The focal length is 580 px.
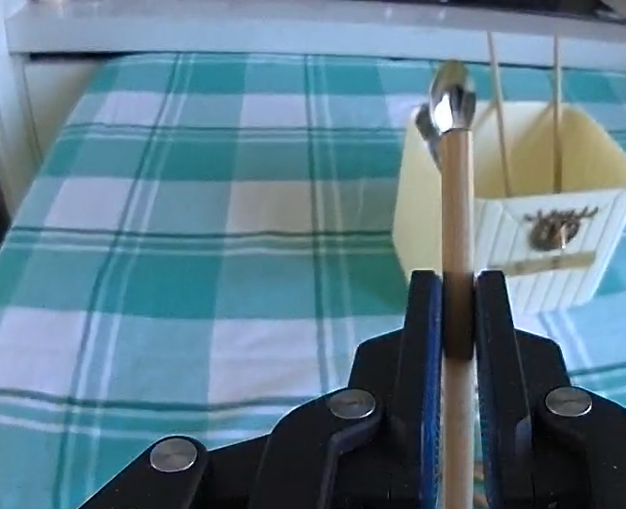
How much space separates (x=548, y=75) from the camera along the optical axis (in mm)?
764

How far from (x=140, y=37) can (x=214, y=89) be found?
158 mm

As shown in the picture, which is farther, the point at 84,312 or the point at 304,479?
the point at 84,312

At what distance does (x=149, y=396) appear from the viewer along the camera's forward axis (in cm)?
38.9

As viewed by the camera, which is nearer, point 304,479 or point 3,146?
point 304,479

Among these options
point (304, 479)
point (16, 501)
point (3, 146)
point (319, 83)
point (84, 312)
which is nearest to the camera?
point (304, 479)

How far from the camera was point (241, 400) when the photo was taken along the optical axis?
0.391 m

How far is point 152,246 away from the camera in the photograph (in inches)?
19.58

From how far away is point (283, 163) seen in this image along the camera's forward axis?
0.597 meters

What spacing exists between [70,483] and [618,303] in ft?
1.470

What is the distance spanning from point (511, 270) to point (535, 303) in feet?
0.178

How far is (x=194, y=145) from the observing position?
61.4 centimetres

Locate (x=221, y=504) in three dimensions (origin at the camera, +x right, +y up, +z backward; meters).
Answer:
(-0.014, -0.035, -0.075)

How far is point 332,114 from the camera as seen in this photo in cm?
67.4

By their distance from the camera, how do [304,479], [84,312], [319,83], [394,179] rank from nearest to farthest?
[304,479] < [84,312] < [394,179] < [319,83]

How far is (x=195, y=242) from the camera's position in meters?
0.504

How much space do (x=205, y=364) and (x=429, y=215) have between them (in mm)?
194

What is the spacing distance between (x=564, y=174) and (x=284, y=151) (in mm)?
292

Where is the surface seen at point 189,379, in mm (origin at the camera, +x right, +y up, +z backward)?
(-90, -90, -402)

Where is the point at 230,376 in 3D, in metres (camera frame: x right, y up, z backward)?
(-0.060, -0.087, -0.405)

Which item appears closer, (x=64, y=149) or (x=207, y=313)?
(x=207, y=313)

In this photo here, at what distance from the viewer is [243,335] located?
0.433 meters

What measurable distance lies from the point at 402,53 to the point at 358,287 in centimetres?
43.8
